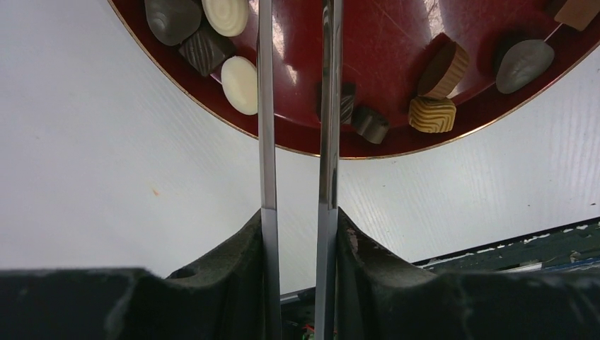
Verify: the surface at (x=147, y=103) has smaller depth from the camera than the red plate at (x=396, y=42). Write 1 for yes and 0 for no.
0
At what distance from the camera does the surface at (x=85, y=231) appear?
around 33.0 centimeters
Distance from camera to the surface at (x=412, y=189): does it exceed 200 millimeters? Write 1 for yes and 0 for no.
1
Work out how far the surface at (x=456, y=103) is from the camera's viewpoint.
around 22.1 centimeters
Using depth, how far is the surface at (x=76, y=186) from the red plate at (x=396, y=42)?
around 30.9 centimeters
